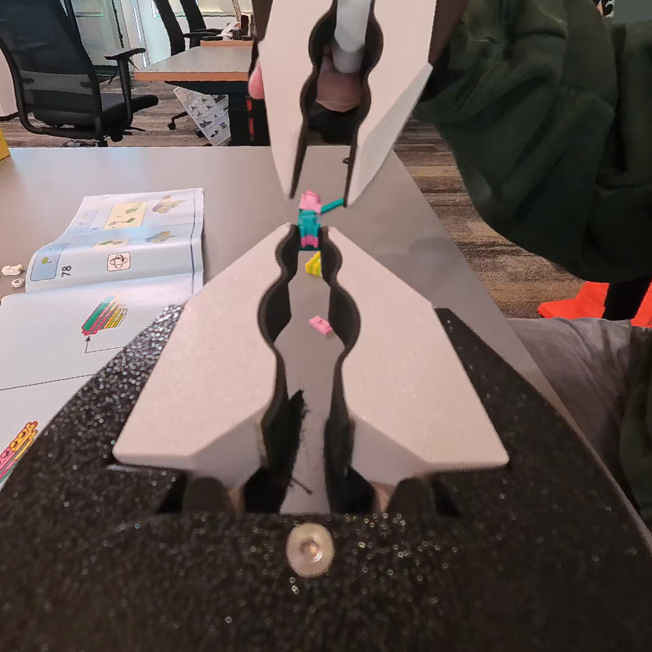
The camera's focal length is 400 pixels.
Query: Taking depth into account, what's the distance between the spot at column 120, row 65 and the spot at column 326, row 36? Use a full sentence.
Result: From the spot at column 120, row 65 to the spot at column 326, row 36 it is 212.4cm.
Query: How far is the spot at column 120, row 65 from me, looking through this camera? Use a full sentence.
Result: The distance from the camera to the spot at column 120, row 65 is 168.0cm.
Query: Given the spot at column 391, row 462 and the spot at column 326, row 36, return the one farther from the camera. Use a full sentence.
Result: Ranking the spot at column 391, row 462 and the spot at column 326, row 36 by depth, the farther comes out as the spot at column 326, row 36.
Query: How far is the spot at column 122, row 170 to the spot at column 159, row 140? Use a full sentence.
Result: The straight-line distance between the spot at column 122, row 170 and the spot at column 159, row 140 is 293.5cm.
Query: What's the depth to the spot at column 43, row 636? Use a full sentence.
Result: From where the picture was taken, the spot at column 43, row 636 is about 4.6cm away.
